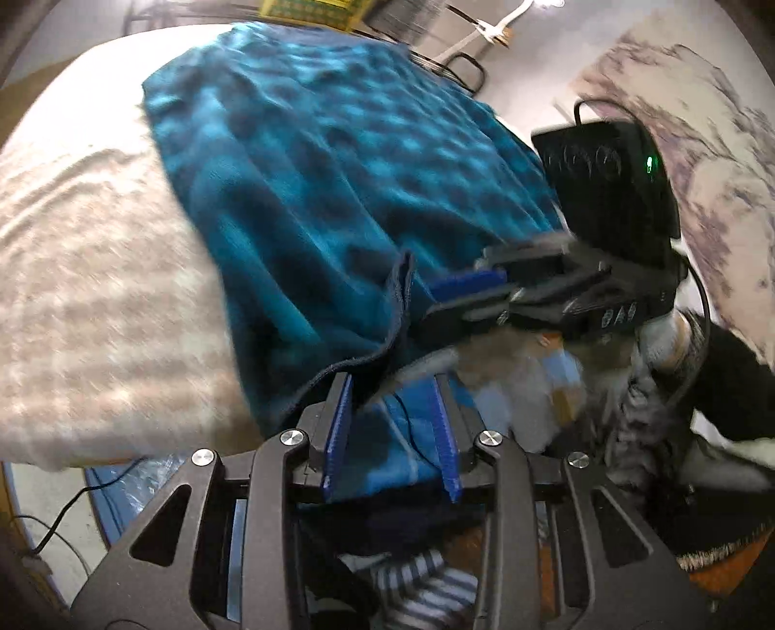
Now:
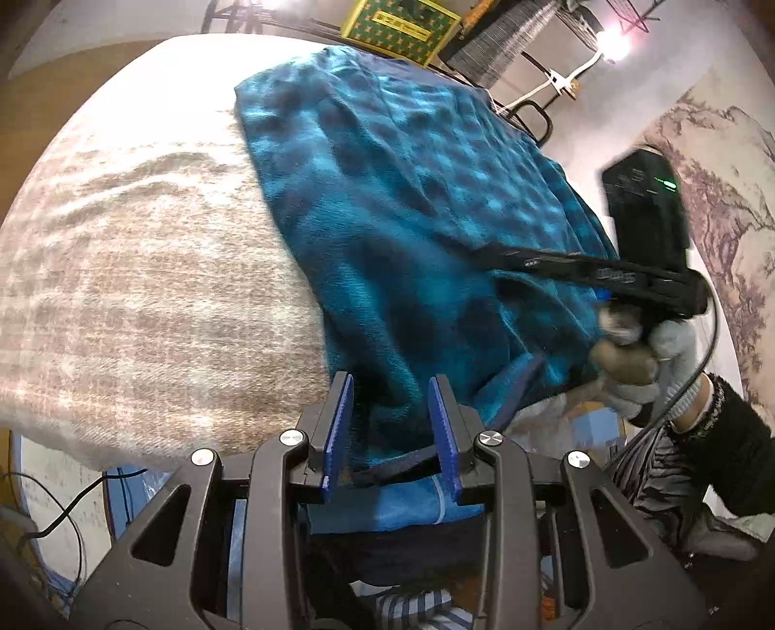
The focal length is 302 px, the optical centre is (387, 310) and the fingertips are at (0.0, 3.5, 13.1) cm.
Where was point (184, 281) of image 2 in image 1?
[99, 268]
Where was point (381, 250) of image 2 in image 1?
[266, 201]
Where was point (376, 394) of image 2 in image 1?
[273, 341]
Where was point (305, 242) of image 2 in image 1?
[198, 206]
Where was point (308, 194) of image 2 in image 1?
[201, 162]
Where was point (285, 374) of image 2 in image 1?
[191, 338]
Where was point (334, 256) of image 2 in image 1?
[226, 213]
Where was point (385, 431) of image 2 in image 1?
[290, 380]
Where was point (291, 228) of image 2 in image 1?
[188, 197]
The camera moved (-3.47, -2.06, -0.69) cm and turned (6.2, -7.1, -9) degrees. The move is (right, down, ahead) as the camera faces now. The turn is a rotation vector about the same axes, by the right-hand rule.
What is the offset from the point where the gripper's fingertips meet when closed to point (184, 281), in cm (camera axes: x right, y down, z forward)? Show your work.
In image 1: (99, 268)
Lens distortion: too large to triangulate
Estimated depth: about 14.8 cm
Right of the camera: about -12.0 cm
Down from the camera: about -1.7 cm
From the fingertips = (right, down, depth) - fingertips = (-12.0, -1.7, 14.8) - (0.0, 3.5, 13.1) = (-12.0, -5.2, 1.7) cm
Is that point where the fingertips would close? no
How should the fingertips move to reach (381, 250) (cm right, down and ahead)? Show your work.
In image 1: (266, 201)
Lens distortion: too large to triangulate
Estimated depth: about 19.1 cm
Right of the camera = (x - centre x) * depth / focal length = (381 - 387) * 19.1 / 302 = -0.4 cm
Down from the camera = (y - centre y) * depth / focal length = (250 - 310) * 19.1 / 302 = -3.8 cm
From the fingertips = (right, down, depth) - fingertips = (-0.4, -3.8, 19.1) - (0.0, 3.5, 13.1) = (-0.4, -7.3, 6.0) cm
Is that point where the fingertips would close? no
